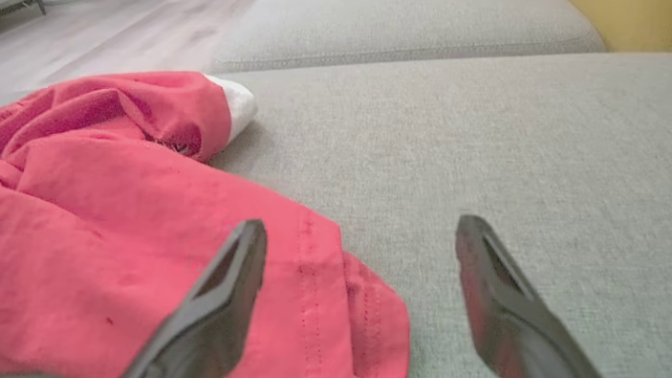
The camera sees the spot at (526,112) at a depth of 31.7 centimetres.
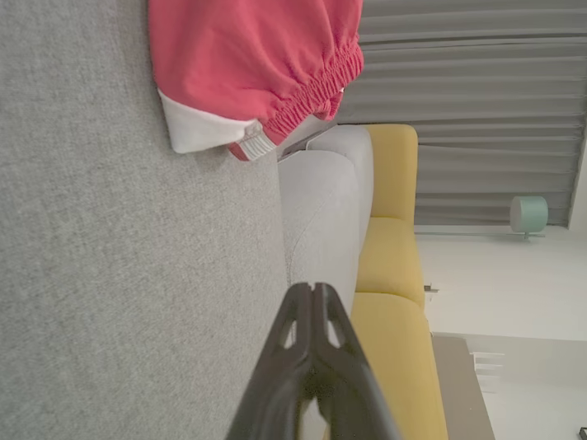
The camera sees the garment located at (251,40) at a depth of 18.6 centimetres.
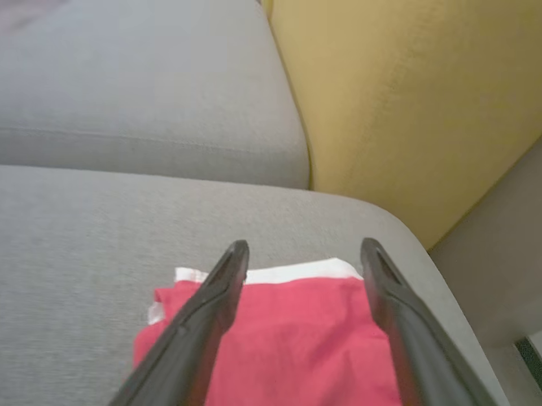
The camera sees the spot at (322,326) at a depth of 21.4 centimetres.
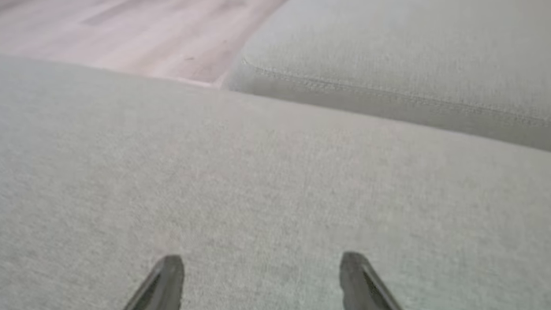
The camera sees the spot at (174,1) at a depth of 193.6 centimetres.
